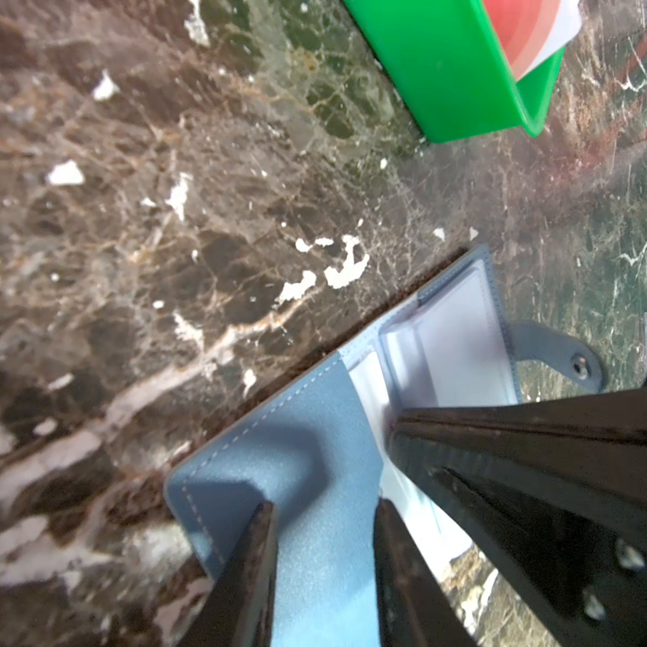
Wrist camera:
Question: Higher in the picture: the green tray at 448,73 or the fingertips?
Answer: the green tray at 448,73

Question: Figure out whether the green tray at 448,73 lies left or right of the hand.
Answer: right

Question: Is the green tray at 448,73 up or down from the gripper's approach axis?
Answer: up

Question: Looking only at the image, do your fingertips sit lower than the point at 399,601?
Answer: no

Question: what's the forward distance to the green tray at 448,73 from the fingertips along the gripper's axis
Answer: approx. 3.0 inches

